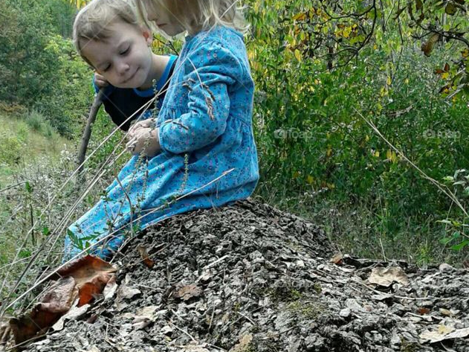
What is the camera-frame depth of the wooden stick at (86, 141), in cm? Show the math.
Edge pixels: (100, 89), (76, 183)
Actual span across the view ≈ 17.9 cm
Span in pixels = sqrt((100 - 76)^2 + (183 - 89)^2) = 97 px
Focal length ≈ 700 px
Distance = focal length * actual span / span in pixels = 700 * 17.9 / 97 = 129.2 cm
